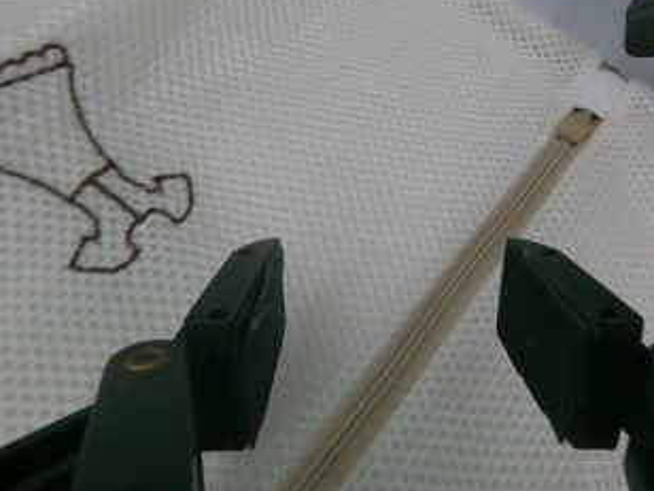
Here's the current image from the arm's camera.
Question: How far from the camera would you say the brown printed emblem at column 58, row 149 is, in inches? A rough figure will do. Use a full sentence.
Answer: Relative to the camera, the brown printed emblem at column 58, row 149 sits at a depth of 6 in.

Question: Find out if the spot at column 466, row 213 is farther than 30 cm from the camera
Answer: No

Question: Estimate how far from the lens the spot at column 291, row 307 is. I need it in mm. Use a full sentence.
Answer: The spot at column 291, row 307 is at a depth of 159 mm.

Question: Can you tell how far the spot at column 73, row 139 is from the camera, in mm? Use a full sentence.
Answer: The distance between the lens and the spot at column 73, row 139 is 165 mm.

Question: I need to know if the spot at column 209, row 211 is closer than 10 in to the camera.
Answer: Yes

